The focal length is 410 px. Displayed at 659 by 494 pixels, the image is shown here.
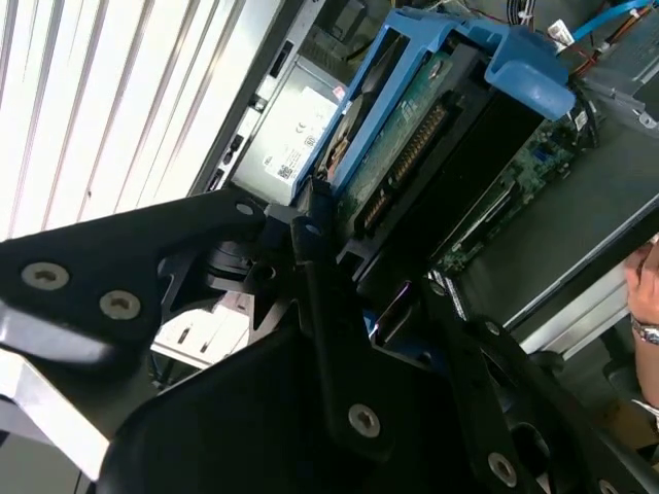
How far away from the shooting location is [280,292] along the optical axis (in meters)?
0.11

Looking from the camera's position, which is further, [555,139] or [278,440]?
[555,139]

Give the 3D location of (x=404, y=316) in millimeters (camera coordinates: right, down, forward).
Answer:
(23, 21, 123)

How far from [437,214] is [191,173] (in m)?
0.46

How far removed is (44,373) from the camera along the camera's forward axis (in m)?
0.06

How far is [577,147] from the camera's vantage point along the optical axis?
46.4 centimetres

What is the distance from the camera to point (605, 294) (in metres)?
0.61

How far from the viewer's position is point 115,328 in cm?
6.5

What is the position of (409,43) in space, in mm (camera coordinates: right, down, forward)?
(29, -73, 146)

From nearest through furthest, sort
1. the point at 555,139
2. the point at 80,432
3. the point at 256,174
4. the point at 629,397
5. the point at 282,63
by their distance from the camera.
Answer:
1. the point at 80,432
2. the point at 282,63
3. the point at 256,174
4. the point at 555,139
5. the point at 629,397

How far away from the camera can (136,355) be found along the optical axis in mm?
66

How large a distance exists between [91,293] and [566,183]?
0.51 metres

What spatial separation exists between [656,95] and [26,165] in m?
0.67

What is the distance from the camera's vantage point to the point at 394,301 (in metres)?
0.13

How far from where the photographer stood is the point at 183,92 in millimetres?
463

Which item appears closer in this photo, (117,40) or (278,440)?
(278,440)

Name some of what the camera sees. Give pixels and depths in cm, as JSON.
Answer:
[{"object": "disk", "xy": [412, 114], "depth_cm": 12.0}]

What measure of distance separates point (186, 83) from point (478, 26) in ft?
1.37
